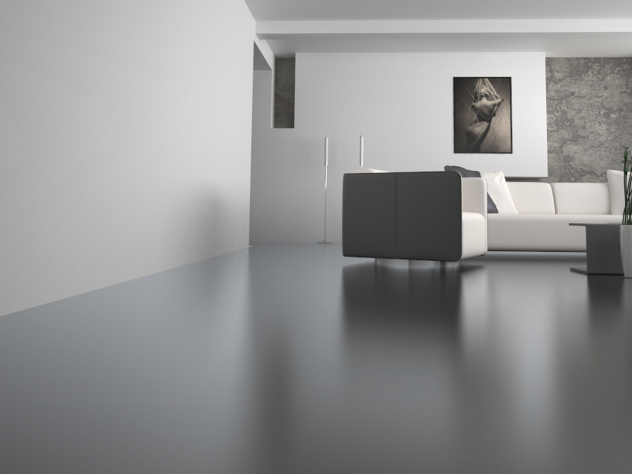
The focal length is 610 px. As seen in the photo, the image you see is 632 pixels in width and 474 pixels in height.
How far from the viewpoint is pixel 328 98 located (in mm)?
7861

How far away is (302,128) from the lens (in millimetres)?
7894

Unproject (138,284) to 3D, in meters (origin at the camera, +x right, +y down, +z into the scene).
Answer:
(-0.86, 0.23, 3.04)

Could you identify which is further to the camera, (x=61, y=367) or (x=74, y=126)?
(x=74, y=126)

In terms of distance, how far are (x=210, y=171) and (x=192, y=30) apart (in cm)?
114

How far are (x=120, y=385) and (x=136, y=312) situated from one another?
948 millimetres

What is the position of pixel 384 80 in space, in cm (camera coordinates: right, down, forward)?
(90, -204, 780)

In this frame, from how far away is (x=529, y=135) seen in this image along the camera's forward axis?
25.2ft

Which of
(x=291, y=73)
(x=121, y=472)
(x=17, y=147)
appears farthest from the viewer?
(x=291, y=73)

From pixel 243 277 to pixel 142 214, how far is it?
0.65 m

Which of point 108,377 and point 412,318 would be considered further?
point 412,318

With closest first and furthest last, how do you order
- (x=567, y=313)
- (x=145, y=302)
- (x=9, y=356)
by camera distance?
(x=9, y=356)
(x=567, y=313)
(x=145, y=302)

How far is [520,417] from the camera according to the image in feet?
3.62

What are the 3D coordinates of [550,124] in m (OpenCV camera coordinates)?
(3.12, -1.49, 7.93)

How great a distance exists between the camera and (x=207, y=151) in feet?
15.4

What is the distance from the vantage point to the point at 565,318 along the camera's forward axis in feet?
7.08

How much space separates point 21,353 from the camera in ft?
5.12

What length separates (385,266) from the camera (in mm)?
4316

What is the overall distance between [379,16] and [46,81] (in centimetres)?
475

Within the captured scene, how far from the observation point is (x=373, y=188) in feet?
14.4

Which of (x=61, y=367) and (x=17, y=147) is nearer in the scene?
(x=61, y=367)

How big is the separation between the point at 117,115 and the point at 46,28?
73cm

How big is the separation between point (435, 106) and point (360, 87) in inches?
40.0
